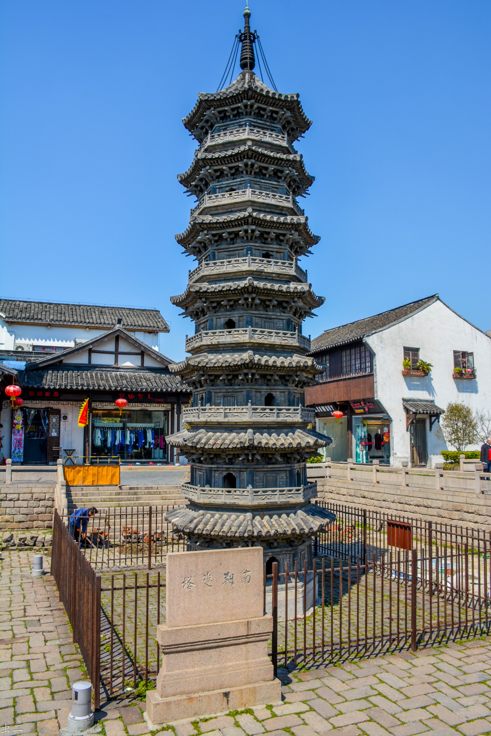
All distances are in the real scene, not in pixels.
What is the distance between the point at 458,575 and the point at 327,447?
30.7 m

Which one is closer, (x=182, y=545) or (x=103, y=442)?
(x=182, y=545)

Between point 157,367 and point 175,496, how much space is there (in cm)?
1199

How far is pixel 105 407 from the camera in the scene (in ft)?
108

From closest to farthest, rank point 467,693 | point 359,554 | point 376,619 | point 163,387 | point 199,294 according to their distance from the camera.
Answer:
point 467,693
point 376,619
point 199,294
point 359,554
point 163,387

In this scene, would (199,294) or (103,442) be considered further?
(103,442)

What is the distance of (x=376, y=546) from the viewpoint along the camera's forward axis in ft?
61.3

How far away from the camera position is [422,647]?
1077cm

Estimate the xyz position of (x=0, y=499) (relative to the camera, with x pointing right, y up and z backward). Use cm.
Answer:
(-1082, -581, -2242)

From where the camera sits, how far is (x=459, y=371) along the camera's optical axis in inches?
1346

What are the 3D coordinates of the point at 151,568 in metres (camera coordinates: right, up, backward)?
(-3.07, -6.52, -16.53)

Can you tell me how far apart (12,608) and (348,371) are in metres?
27.1

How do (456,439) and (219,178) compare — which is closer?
(219,178)

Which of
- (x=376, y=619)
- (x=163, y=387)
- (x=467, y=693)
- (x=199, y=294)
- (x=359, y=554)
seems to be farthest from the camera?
(x=163, y=387)

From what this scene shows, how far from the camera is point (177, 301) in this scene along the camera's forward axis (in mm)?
16359

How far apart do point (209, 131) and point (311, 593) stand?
47.2ft

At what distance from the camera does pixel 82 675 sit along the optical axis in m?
9.35

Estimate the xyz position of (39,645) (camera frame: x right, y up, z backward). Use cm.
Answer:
(-435, -586, -1073)

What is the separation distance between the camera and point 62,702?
27.7ft

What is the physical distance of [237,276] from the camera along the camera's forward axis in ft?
48.1

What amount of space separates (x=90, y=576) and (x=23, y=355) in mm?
30728

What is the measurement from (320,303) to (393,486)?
12007 mm

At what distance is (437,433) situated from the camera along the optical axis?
33.4 metres
